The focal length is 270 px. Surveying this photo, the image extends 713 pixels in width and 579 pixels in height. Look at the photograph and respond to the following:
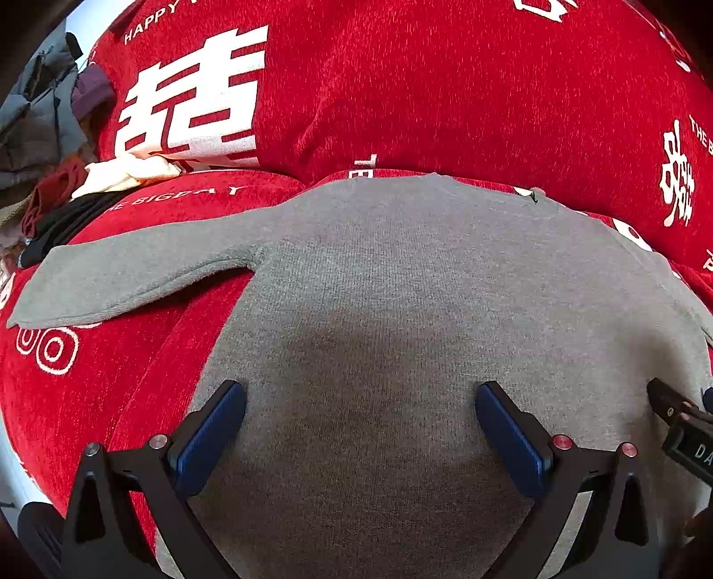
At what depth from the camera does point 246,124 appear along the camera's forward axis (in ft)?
0.916

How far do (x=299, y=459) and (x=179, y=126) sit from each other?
436 millimetres

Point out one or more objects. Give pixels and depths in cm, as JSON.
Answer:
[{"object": "red sofa cover", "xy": [401, 89], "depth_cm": 22.4}, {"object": "small grey knit sweater", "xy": [392, 276], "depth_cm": 14.5}]

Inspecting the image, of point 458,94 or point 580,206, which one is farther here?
point 580,206

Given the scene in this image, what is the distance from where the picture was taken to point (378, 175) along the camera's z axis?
27.8 centimetres

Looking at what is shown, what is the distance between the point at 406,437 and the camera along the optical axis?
94 millimetres

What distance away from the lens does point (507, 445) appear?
74 millimetres

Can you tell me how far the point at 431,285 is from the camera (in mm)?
141

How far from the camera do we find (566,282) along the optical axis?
0.486 feet

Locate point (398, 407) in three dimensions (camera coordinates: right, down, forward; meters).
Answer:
(0.016, 0.040, 0.102)

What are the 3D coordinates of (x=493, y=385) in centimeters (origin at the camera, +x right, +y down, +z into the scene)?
(5.3, 3.2, 9.6)

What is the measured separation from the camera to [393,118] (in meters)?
0.249

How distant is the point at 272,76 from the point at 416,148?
207 millimetres

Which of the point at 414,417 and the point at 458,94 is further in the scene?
the point at 458,94

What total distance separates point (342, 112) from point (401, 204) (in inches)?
6.44

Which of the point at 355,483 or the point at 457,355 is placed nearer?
the point at 355,483

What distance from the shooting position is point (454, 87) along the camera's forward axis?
209 millimetres

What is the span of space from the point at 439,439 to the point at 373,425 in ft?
0.085
